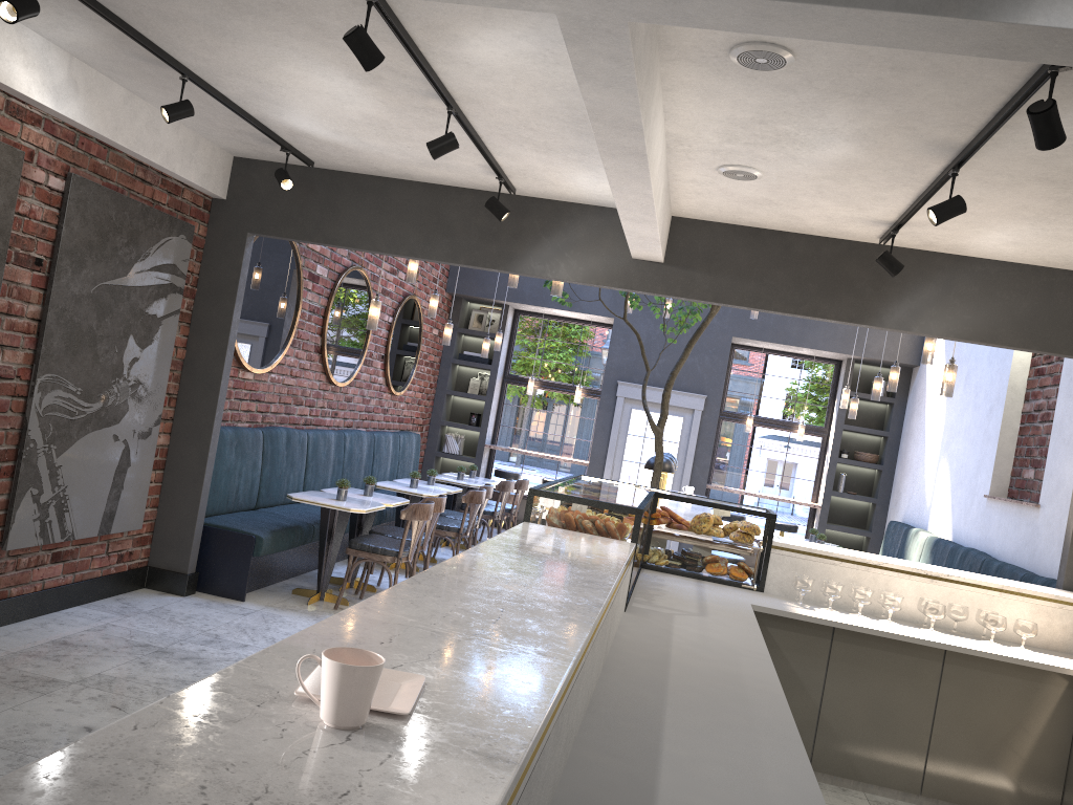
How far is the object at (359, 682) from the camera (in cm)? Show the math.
Edge pixels: (295, 676), (424, 677)
Physical size ≈ 19.6 cm
Size in the image = √((424 − 295)² + (677 − 676)²) = 129 px
Focal length ≈ 930 px
Distance = focal length × physical size ÷ size in the image = 930 × 19.6 ÷ 129 = 141.3 cm
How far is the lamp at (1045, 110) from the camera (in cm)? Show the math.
Edge pixels: (1050, 72), (1058, 146)
Physical size ≈ 23.2 cm
Size in the image = √((1058 − 1050)² + (146 − 72)²) = 74 px
Distance = focal length × physical size ÷ size in the image = 930 × 23.2 ÷ 74 = 291.6 cm
